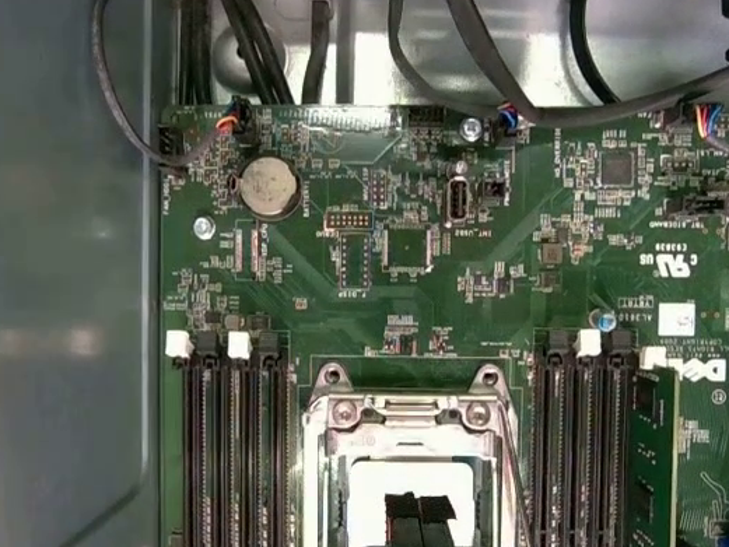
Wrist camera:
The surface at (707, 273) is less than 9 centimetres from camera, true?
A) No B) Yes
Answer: A) No
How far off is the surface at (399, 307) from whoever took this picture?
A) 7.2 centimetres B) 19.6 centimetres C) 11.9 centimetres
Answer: B) 19.6 centimetres
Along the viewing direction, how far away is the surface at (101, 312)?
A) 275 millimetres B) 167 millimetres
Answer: B) 167 millimetres
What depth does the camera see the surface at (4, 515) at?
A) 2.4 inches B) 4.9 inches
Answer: B) 4.9 inches
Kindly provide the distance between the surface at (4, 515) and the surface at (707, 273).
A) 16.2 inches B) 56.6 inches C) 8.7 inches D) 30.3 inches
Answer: C) 8.7 inches
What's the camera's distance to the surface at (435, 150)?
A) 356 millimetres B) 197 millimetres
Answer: B) 197 millimetres
